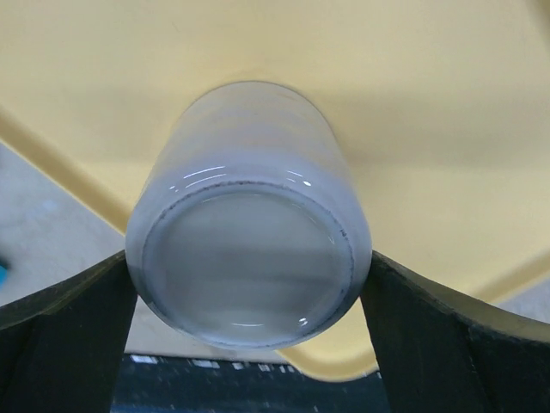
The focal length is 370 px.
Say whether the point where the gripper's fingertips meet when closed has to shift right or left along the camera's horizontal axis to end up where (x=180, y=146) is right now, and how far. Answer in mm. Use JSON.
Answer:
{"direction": "left", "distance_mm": 20}

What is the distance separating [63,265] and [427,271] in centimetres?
22.6

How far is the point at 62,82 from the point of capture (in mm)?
170

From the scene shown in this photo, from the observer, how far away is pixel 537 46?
0.564 ft

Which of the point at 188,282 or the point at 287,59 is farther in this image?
the point at 287,59

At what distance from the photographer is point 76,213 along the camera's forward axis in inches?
8.18

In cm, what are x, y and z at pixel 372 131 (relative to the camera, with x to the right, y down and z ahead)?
(4.8, -3.7, 18.8)

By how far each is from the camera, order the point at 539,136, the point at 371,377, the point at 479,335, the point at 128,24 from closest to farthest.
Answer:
the point at 479,335, the point at 128,24, the point at 539,136, the point at 371,377

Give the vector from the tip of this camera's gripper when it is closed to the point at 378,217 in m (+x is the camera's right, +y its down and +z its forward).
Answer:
(0.069, -0.022, 0.065)

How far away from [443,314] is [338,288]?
0.039 m

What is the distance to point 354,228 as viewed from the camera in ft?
0.370

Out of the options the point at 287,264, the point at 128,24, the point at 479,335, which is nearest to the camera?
the point at 479,335

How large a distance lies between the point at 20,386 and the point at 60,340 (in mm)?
15

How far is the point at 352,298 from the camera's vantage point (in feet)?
0.405

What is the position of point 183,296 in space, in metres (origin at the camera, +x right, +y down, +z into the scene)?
(-0.030, 0.030, 0.121)

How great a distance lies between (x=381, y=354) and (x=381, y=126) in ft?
0.359

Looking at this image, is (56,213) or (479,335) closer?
(479,335)

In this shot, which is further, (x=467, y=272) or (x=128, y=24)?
(x=467, y=272)

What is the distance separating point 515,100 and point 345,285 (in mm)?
134

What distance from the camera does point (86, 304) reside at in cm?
9.6

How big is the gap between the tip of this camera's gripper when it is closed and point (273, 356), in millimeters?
148

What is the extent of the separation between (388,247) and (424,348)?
13.3 centimetres

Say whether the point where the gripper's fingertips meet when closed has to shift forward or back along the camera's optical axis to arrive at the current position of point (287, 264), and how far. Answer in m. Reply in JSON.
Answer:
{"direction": "back", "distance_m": 0.031}

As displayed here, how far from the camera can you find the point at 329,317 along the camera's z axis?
0.125 meters

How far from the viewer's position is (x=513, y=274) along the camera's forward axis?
232 mm

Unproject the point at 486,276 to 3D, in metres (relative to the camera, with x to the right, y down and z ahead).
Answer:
(0.129, 0.043, 0.235)

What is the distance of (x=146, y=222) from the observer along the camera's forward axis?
10.9 cm
